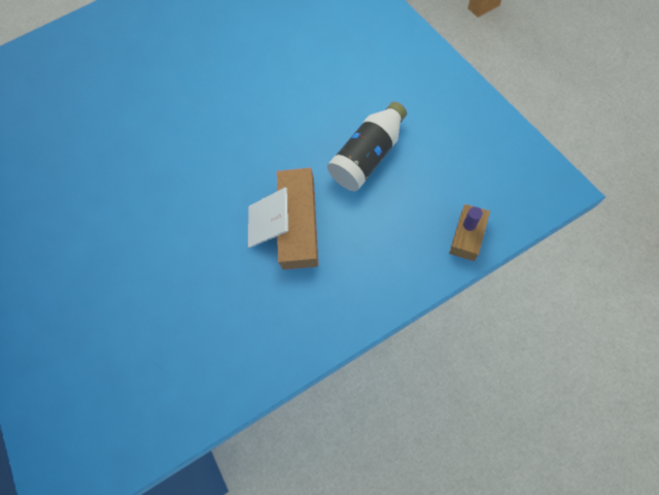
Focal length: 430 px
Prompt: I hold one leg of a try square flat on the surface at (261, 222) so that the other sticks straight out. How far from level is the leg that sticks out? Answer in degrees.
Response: 56

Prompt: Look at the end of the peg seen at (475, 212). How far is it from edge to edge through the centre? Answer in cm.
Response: 1.7

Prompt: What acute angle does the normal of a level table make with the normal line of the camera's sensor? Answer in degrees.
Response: 23

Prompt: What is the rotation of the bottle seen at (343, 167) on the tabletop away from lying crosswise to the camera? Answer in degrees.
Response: 53

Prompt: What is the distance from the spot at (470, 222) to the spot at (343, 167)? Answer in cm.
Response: 17.8

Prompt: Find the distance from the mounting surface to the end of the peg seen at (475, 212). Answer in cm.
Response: 3.5

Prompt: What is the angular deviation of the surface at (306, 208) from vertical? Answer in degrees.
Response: 90

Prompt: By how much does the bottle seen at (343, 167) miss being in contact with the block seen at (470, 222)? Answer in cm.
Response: 13.0

